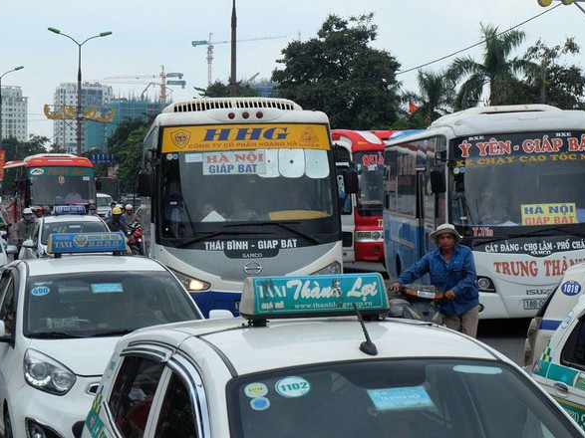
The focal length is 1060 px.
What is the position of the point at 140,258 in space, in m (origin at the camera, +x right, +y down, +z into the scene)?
(-1.30, 0.33, 8.97)

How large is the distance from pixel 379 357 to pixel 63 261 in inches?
223

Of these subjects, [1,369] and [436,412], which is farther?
[1,369]

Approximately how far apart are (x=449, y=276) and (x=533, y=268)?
4.26m

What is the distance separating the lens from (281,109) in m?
14.1

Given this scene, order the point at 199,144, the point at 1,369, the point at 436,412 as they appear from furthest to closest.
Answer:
the point at 199,144 → the point at 1,369 → the point at 436,412

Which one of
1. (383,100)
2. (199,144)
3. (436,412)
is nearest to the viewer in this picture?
(436,412)

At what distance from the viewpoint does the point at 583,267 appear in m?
7.81

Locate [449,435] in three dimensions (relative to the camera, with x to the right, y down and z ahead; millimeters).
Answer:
(519, 714, 3488)

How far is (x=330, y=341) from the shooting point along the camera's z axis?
361cm

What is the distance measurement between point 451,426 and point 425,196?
41.1ft

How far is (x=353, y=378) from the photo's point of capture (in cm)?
345

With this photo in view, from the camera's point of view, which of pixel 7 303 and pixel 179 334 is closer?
pixel 179 334

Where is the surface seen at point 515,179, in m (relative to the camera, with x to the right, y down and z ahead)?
(2.98, -0.53, 14.16)

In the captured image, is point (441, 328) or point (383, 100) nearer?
point (441, 328)

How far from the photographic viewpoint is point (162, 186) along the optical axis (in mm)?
13225

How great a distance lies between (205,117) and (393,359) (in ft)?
33.2

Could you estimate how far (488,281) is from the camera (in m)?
13.9

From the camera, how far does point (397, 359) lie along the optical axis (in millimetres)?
3545

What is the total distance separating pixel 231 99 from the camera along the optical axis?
13.9 meters

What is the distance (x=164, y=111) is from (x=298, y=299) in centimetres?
1032

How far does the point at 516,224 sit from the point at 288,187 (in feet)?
10.4

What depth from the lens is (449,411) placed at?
3.60 m
